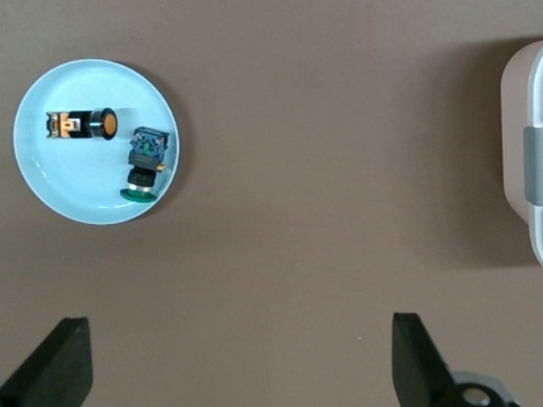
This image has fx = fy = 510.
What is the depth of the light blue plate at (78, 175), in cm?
56.9
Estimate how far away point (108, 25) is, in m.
0.559
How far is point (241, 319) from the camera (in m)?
0.605
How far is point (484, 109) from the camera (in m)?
0.556
